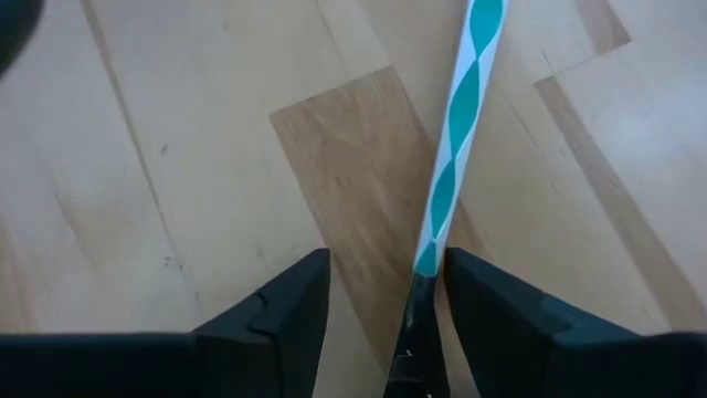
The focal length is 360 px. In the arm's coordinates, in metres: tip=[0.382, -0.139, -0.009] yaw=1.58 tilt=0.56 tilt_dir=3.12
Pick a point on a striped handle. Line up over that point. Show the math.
Striped handle: pixel (434, 249)
Going straight down, the gripper lands at: (388, 264)
Offset right in the picture ≈ 0.012 m
Offset up in the picture ≈ 0.004 m
Picture right, in the arm's axes = (cos(yaw), sin(yaw)) = (cos(1.58), sin(1.58)) = (-0.009, 1.000)
Picture up, in the arm's axes = (-sin(yaw), cos(yaw)) = (-1.000, -0.009)
Move = offset right × picture right + offset up × picture up = 0.012 × (-0.009, 1.000) + 0.004 × (-1.000, -0.009) = (-0.004, 0.012) m
Target = tip + move = (0.382, -0.139) + (-0.004, 0.012) = (0.378, -0.127) m
Length of the move = √((-0.004)² + 0.012²) = 0.013 m
Already lined up (within 0.02 m)? 0.013 < 0.02, so yes
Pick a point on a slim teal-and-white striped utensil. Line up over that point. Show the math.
Slim teal-and-white striped utensil: pixel (455, 132)
Going straight down, the gripper lands at: (388, 264)
Offset right in the picture ≈ 0.019 m
Offset up in the picture ≈ 0.038 m
Picture right, in the arm's axes = (cos(yaw), sin(yaw)) = (cos(1.58), sin(1.58)) = (-0.009, 1.000)
Picture up, in the arm's axes = (-sin(yaw), cos(yaw)) = (-1.000, -0.009)
Move = offset right × picture right + offset up × picture up = 0.019 × (-0.009, 1.000) + 0.038 × (-1.000, -0.009) = (-0.038, 0.019) m
Target = tip + move = (0.382, -0.139) + (-0.038, 0.019) = (0.344, -0.120) m
Length of the move = √((-0.038)² + 0.019²) = 0.042 m
Already lined up (within 0.02 m)? 0.042 ≥ 0.02, so no
